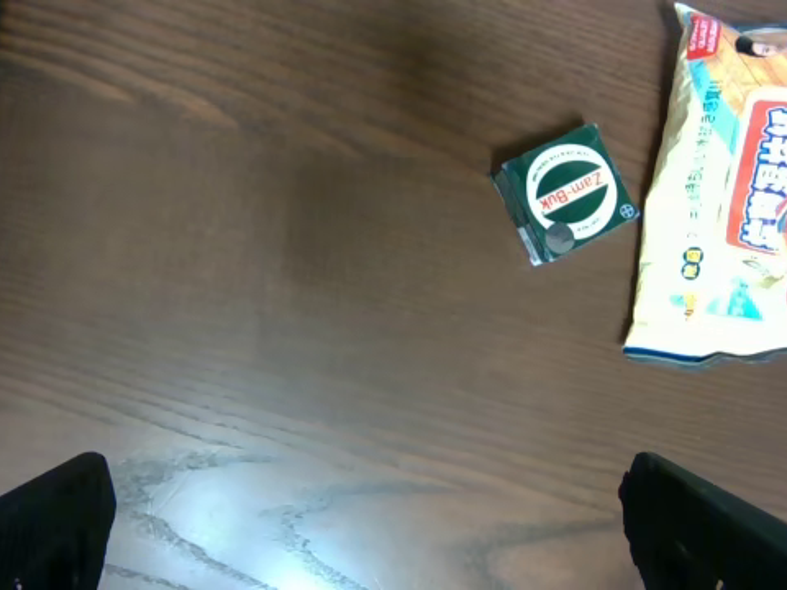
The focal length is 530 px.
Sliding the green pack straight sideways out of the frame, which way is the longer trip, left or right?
left

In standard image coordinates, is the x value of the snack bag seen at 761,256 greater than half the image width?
yes

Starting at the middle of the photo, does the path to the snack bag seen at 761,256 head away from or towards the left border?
away from

